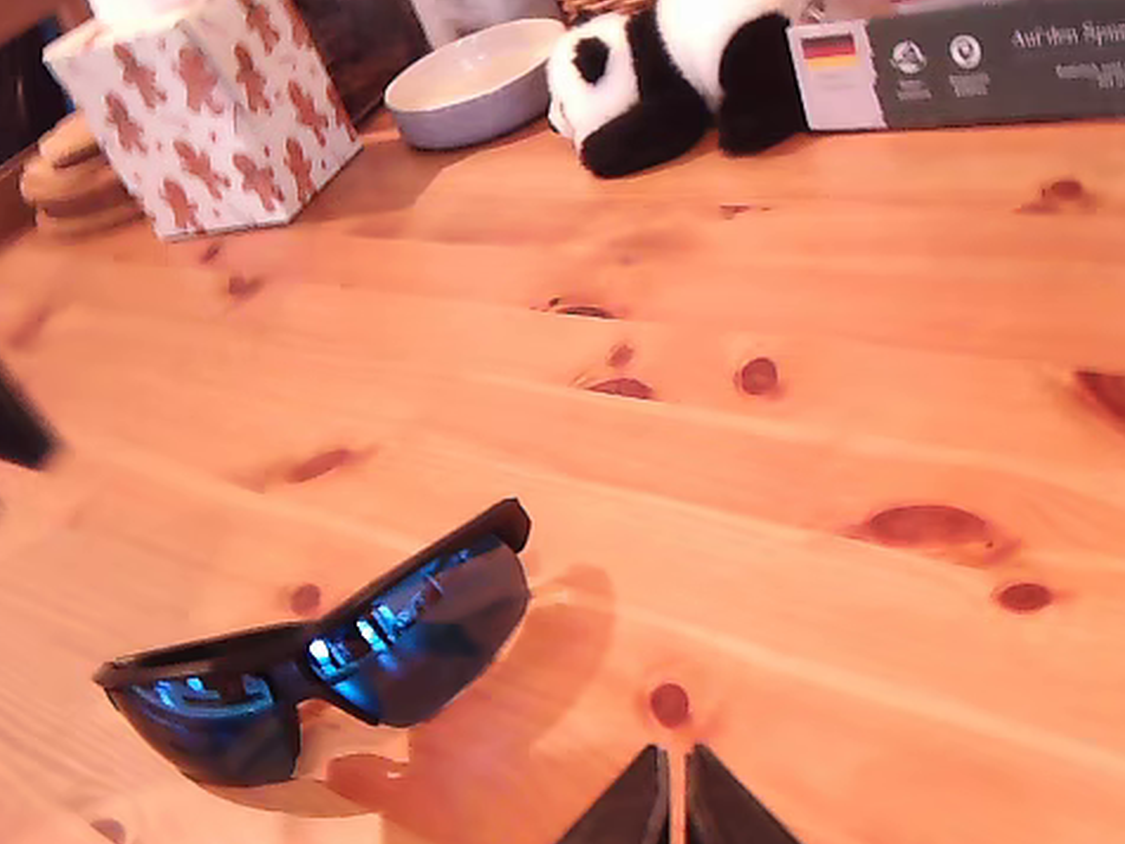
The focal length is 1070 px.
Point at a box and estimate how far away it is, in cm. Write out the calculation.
Location: (213, 112)
Endpoints: (112, 164), (313, 49)
Size in pixels = √((313 − 112)² + (164 − 49)²) = 232 px
True size ≈ 14.7 cm
Depth = focal length × true size ÷ size in pixels = 1070 × 14.7 ÷ 232 = 67.8 cm
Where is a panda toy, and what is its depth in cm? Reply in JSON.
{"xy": [639, 81], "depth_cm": 56.9}
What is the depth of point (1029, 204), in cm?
43.5
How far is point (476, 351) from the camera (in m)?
0.49
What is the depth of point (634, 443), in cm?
39.9
